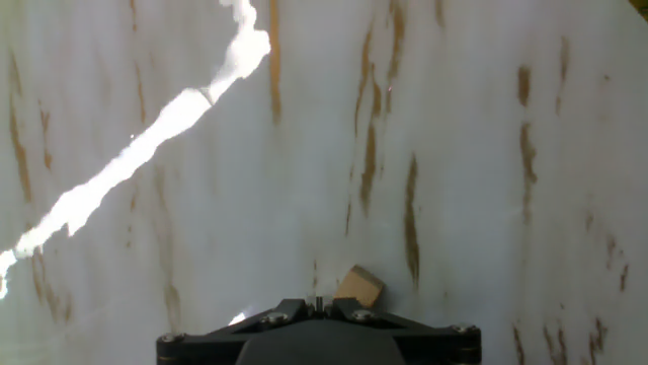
From the look of it, the surface at <504, 186> is 24.0 cm from the camera.
From the look of it, the surface at <115, 21> is 30.2 cm from the camera.
Taking depth into account, the surface at <460, 28> and the surface at <584, 108> are 7.4 cm apart.
The distance from the camera to the surface at <315, 132> is 26.8 cm.
Measured point to point, the surface at <315, 132> and the surface at <309, 279> are 8.7 cm apart.
From the look of it, the surface at <309, 279> is 27.2 cm from the camera.
The image puts the surface at <584, 108> at a depth of 22.8 cm.
The surface at <460, 28> appears at a camera distance of 24.3 cm.
